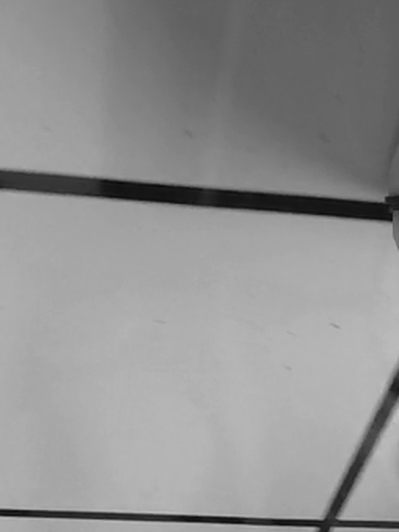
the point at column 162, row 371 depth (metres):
0.12
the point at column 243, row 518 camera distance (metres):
0.16
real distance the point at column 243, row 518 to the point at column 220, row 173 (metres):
0.11
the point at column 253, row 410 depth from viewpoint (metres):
0.13
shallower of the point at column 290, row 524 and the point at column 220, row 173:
point at column 220, row 173
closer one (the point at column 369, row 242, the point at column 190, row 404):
point at column 369, row 242
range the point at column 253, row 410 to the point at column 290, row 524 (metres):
0.05
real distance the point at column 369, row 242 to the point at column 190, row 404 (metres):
0.05
